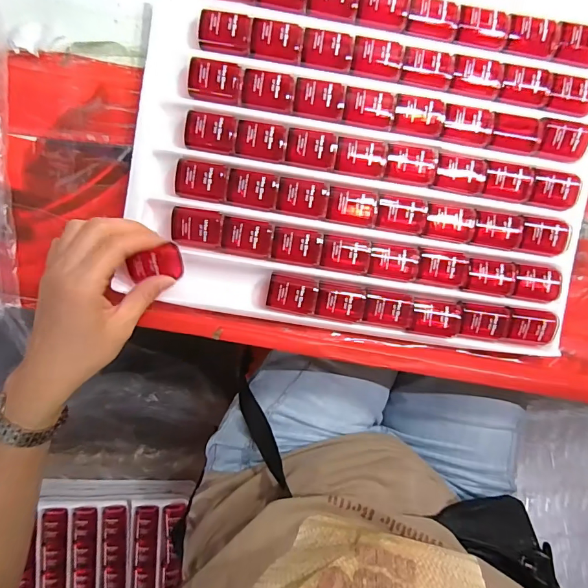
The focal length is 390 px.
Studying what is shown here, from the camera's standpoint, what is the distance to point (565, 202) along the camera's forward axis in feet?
1.134

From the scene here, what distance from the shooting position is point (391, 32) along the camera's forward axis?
328 mm

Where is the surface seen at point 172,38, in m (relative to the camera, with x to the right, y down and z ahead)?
(-0.102, -0.215, 0.328)

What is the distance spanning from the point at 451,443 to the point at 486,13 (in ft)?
1.335

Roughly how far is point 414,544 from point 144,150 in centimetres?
37.4

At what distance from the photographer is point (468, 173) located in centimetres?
32.9

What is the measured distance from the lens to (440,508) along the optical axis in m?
0.359

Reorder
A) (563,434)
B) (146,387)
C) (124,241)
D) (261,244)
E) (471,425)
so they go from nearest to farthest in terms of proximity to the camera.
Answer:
1. (124,241)
2. (261,244)
3. (471,425)
4. (563,434)
5. (146,387)

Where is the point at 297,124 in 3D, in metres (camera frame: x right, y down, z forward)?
(0.003, -0.143, 0.328)

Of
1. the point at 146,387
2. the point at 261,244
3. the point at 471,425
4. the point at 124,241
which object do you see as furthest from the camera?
the point at 146,387

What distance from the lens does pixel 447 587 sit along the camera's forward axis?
0.856 feet

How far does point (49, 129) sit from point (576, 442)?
30.58 inches

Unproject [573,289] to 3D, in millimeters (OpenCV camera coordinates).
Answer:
(261, -4, 365)

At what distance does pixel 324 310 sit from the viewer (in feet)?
1.105

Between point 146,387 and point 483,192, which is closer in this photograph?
point 483,192

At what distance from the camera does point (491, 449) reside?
0.415 meters

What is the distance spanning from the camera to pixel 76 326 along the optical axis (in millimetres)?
261

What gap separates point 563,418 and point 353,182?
0.517 metres

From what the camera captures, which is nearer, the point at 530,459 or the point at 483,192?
the point at 483,192

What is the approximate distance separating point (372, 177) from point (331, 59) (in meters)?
0.102

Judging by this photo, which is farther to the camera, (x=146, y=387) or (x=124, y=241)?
(x=146, y=387)

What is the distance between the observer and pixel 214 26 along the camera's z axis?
317 mm

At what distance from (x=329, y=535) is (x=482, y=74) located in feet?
1.283
